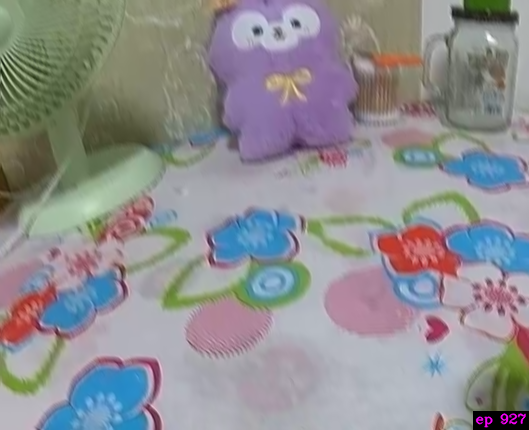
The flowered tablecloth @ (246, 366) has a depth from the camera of 0.26 meters.
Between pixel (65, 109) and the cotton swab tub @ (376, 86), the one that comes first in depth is pixel (65, 109).
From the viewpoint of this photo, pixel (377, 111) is 0.57 meters away.
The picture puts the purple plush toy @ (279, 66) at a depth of 0.50 meters.
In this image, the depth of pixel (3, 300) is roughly 0.39 meters.
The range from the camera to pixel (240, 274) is 0.34 meters.
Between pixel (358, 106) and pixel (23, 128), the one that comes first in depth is pixel (23, 128).
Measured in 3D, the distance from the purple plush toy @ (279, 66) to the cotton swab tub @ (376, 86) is 0.12 meters.
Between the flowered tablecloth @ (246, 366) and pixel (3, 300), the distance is 0.26 meters.
